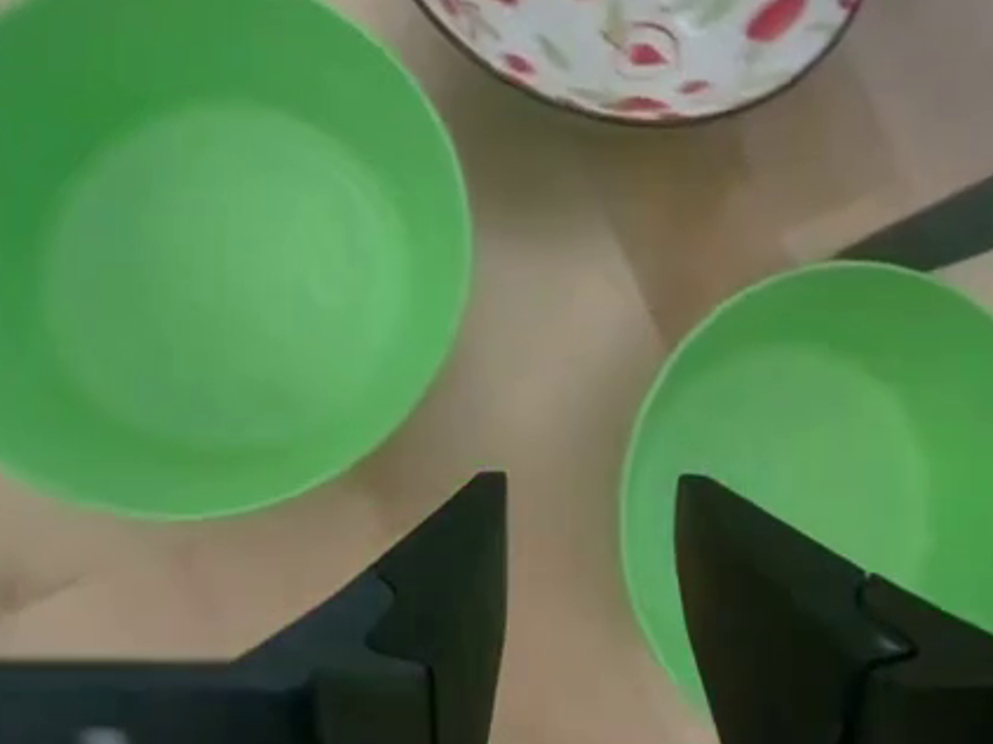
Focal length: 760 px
is the speckled bowl at <639, 45> left of the jaws
(Y/N)
N
Approach-axis distance from fingertips to the green bowl at <170, 226>, please. (Unit: millimetres) No need to be exact.
108
Which horizontal and vertical shift centers the end effector on the green bowl at <170, 226>? (Unit: millimetres) No need to be exact. Use signs: + is right and up.
[-106, +27]
How much higher or lower than the tool line is the speckled bowl at <639, 45>, as seen by the wrist camera? (Unit: millimetres) No need to be exact. Count up as positive.
+73
the depth at the speckled bowl at <639, 45>? (Unit: millimetres) No need to be exact.
215
